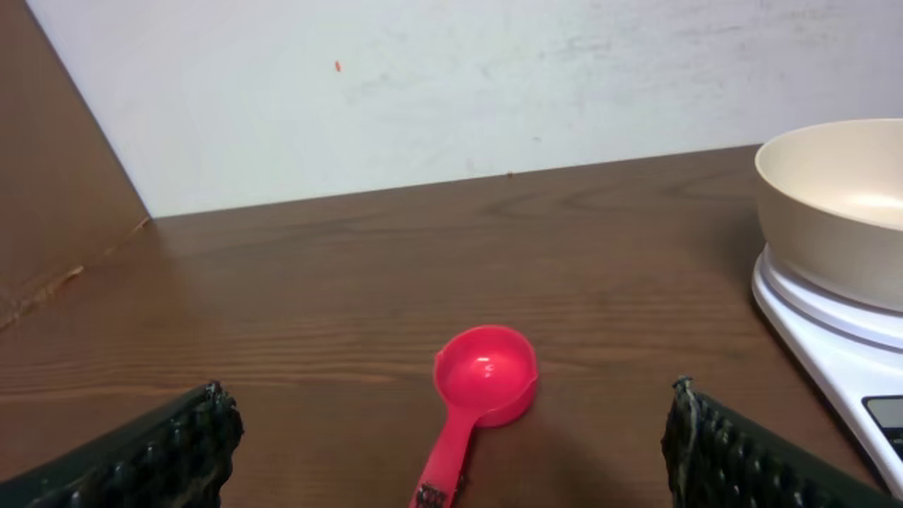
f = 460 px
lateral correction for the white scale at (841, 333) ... right
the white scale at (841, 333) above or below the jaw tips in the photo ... above
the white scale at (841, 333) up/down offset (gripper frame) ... down 0.086 m
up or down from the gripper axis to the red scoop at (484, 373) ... down
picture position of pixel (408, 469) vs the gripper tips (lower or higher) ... lower
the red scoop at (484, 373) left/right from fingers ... right 0.020 m
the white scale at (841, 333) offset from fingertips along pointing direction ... 0.147 m
